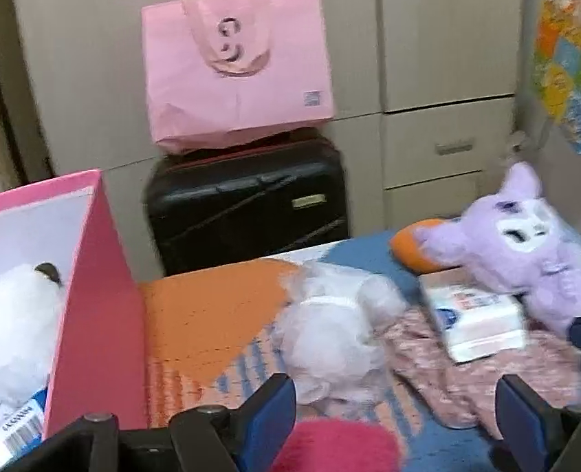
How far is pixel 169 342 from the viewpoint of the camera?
325 mm

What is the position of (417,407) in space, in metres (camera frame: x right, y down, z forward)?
(0.065, 0.091, 0.254)

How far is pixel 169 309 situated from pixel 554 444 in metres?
0.30

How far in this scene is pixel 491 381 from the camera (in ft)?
0.75

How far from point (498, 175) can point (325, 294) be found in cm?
100.2

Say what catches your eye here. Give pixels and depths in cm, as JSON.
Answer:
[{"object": "fluffy magenta cushion", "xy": [332, 470], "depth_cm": 19.5}, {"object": "black suitcase", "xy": [246, 204], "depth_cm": 85.2}, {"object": "black-and-white plush", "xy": [17, 328], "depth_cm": 25.3}, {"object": "pink tote bag", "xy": [237, 64], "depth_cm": 84.2}, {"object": "pink box", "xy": [95, 293], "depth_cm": 23.3}, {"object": "tissue pack", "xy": [477, 314], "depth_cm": 25.0}]

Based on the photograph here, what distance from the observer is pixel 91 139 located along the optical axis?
961 mm

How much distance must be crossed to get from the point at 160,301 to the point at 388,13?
0.83 metres

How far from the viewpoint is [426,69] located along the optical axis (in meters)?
1.04

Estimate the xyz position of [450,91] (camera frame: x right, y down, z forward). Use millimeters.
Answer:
(348, -329, 1079)

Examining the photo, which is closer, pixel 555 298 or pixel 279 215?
pixel 555 298

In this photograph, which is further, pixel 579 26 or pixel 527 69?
pixel 527 69

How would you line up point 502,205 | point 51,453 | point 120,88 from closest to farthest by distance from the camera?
point 51,453, point 502,205, point 120,88

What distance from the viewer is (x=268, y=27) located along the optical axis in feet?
2.75

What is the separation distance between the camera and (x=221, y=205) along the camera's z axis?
33.33 inches

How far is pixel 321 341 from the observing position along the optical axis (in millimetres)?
245

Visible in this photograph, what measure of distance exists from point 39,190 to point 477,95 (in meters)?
1.04

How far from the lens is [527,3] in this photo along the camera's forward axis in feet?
3.27
